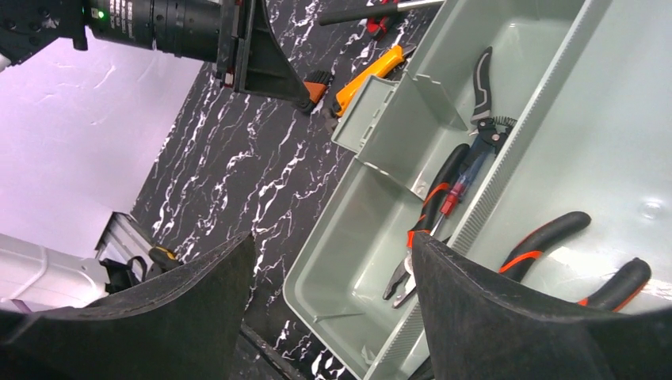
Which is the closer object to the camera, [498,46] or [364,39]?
[498,46]

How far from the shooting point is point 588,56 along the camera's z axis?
0.796ft

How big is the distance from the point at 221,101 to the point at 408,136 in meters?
0.458

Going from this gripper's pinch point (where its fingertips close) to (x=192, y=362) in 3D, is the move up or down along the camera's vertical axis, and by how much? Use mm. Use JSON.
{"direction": "down", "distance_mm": 23}

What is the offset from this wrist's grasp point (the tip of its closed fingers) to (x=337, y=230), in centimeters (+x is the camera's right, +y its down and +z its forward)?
(0.2, 2.0, 21.7)

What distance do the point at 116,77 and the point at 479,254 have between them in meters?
0.754

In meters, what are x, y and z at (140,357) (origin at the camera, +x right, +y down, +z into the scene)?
(-0.036, 0.030, 0.062)

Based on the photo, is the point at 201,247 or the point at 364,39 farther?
the point at 201,247

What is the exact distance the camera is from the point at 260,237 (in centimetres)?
53.6

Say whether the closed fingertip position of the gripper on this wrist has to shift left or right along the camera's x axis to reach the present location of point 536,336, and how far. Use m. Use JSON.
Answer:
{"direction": "right", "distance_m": 0.035}

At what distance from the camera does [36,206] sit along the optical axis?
665 mm

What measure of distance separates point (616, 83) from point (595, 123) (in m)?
0.030

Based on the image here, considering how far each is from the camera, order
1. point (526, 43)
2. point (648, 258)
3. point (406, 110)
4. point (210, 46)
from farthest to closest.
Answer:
1. point (526, 43)
2. point (406, 110)
3. point (210, 46)
4. point (648, 258)

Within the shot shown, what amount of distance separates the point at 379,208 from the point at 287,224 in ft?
0.560

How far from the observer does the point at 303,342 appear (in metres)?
0.445

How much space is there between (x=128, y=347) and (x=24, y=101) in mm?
769

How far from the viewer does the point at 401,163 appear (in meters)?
0.396

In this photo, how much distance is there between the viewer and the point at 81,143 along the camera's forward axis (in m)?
0.683

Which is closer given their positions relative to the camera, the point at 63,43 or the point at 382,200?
the point at 382,200

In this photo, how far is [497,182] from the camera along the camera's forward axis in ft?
0.759

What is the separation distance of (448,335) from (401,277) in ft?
0.961

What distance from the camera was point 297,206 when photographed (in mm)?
515

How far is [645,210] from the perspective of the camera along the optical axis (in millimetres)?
199

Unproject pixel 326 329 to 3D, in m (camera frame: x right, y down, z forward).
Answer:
(-0.010, 0.129, 0.325)

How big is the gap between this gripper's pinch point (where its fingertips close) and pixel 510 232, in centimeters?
15.2

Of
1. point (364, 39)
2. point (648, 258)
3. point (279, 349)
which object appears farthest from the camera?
point (364, 39)

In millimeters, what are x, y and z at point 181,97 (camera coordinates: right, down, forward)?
(-352, -218, 776)
